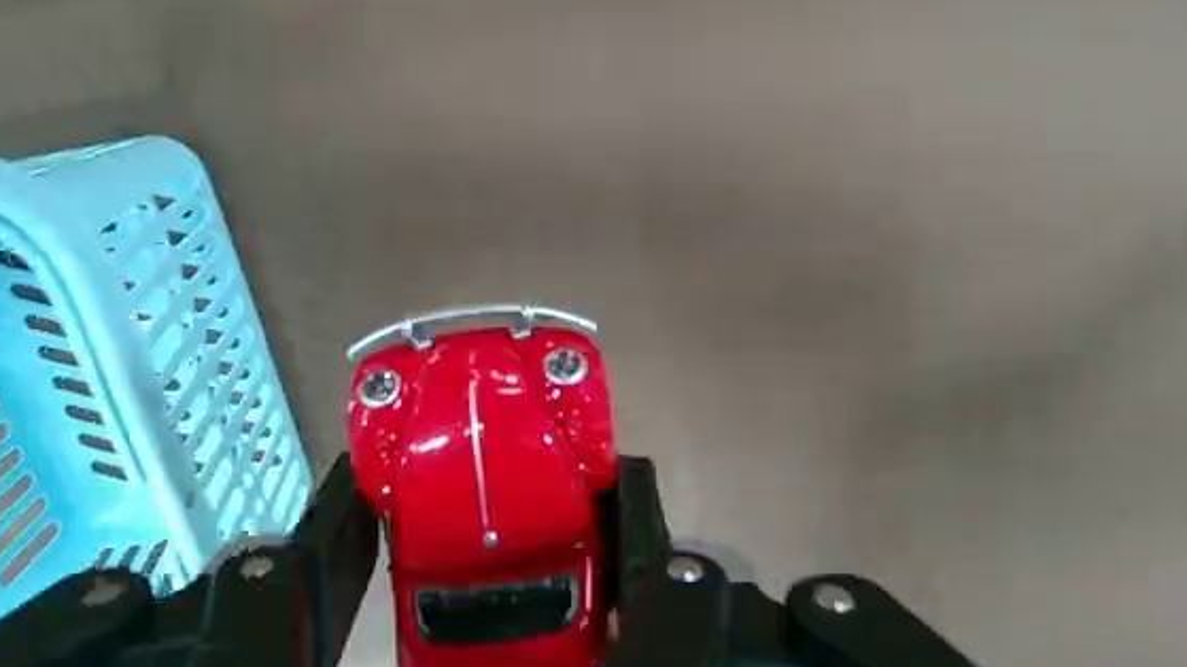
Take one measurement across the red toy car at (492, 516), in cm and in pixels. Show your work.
Actual size ≈ 3.4 cm
Opposite edges: (381, 516), (597, 516)
Apparent size = 597 - 381 = 216 px
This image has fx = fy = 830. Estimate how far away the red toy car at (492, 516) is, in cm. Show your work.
Depth = focal length × actual size / apparent size = 830 × 3.4 / 216 = 13.1 cm
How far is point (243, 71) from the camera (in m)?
0.445
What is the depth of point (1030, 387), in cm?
49.0
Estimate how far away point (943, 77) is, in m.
0.430
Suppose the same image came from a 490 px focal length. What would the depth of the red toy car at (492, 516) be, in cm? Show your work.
Depth = focal length × actual size / apparent size = 490 × 3.4 / 216 = 7.7 cm
